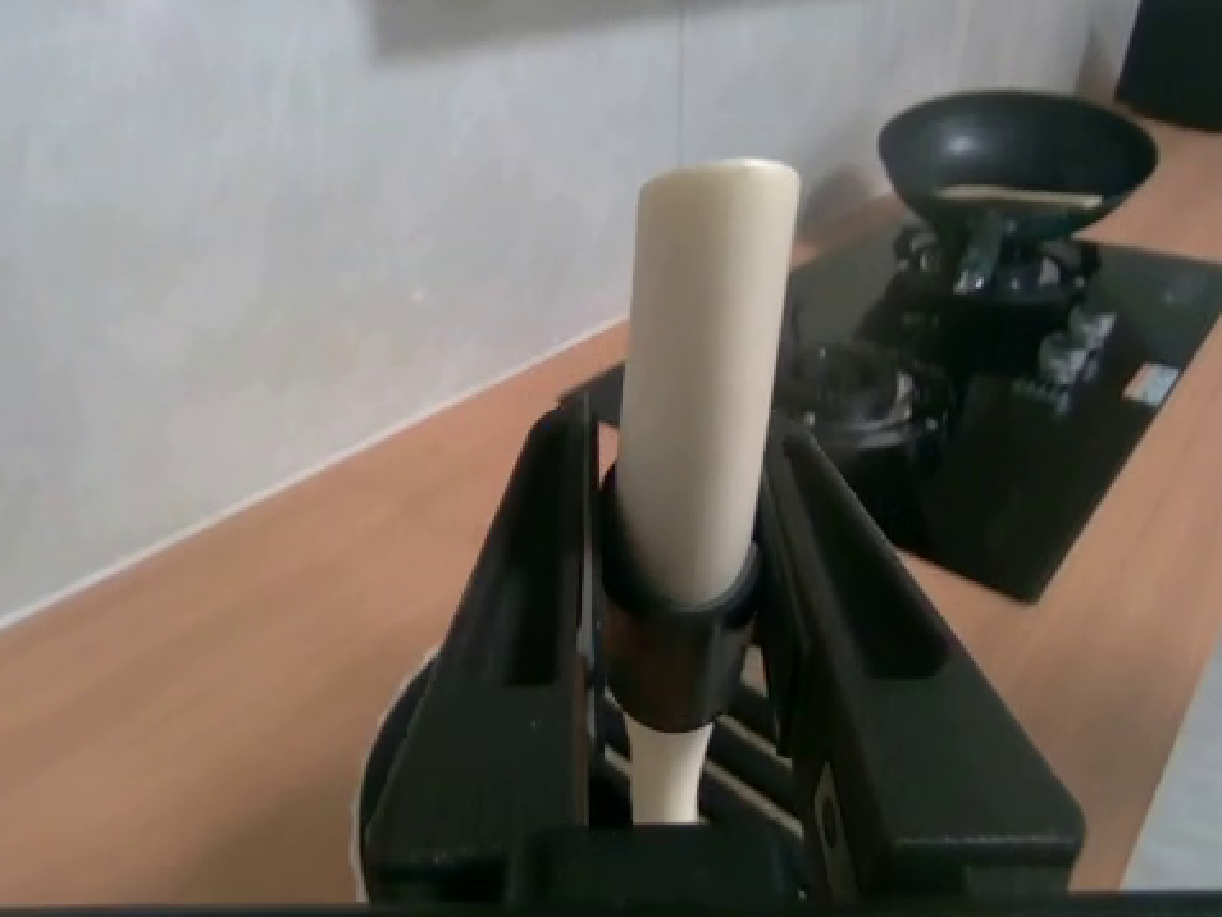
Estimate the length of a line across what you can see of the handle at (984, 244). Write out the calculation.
Real span ≈ 7.4 cm
Edge pixels: (966, 294), (997, 212)
Apparent span = sqrt((997 - 966)^2 + (294 - 212)^2) = 88 px
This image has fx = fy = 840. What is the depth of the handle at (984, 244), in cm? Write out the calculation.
Depth = focal length * real span / apparent span = 840 * 7.4 / 88 = 70.6 cm
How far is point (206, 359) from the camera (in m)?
0.591
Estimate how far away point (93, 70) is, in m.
0.475
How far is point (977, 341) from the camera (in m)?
0.705
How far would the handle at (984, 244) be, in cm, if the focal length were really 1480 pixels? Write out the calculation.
Depth = focal length * real span / apparent span = 1480 * 7.4 / 88 = 124.5 cm
